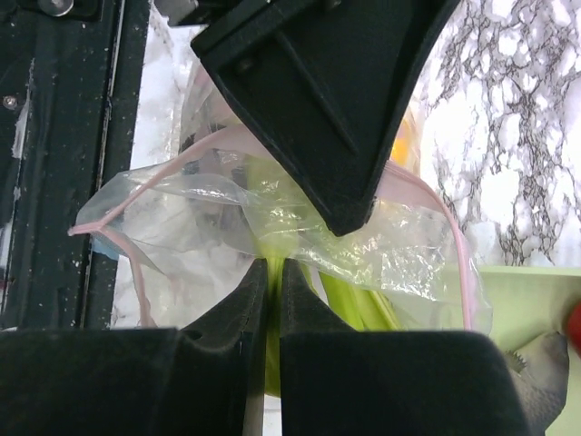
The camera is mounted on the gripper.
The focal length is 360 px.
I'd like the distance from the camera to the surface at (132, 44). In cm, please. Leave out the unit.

33.3

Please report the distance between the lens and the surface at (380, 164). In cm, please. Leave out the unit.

12.2

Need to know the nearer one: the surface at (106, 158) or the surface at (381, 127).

surface at (381, 127)

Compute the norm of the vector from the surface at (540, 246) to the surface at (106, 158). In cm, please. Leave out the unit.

43.1

